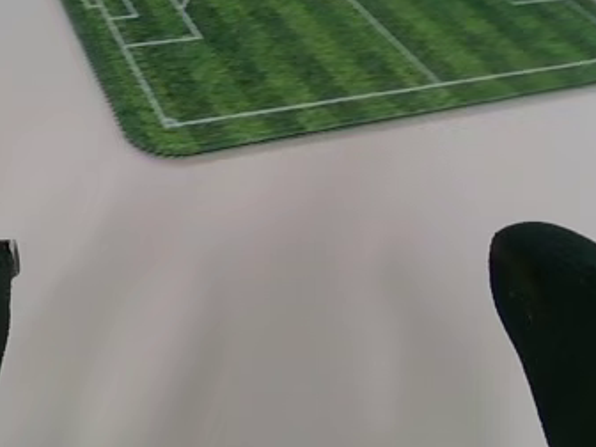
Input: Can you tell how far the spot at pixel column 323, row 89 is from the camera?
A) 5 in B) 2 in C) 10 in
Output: C
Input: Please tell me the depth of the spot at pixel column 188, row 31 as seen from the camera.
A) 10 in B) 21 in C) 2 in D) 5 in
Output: A
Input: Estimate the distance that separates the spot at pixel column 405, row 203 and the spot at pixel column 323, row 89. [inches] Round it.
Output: 2 in
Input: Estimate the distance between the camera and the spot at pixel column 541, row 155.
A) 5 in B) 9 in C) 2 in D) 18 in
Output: B
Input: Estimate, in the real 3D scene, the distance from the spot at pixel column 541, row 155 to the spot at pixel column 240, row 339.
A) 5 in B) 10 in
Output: A
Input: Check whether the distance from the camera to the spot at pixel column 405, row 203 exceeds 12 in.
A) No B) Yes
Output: A
